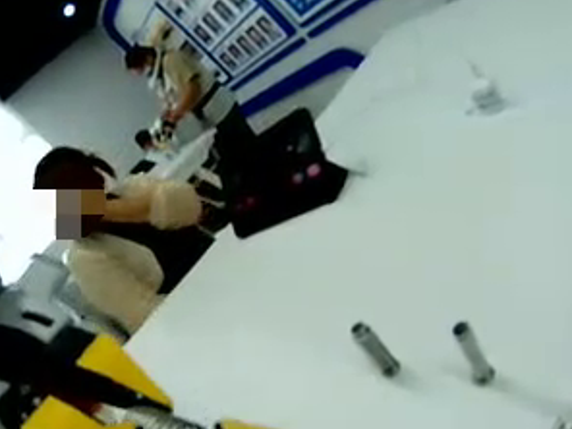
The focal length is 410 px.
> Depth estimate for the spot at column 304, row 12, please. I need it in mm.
2616
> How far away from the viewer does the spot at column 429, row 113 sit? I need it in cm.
58.3
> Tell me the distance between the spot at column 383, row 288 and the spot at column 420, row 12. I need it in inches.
89.0
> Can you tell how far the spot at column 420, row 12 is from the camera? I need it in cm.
211.2
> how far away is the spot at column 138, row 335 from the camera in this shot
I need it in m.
0.691
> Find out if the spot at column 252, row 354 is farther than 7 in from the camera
Yes
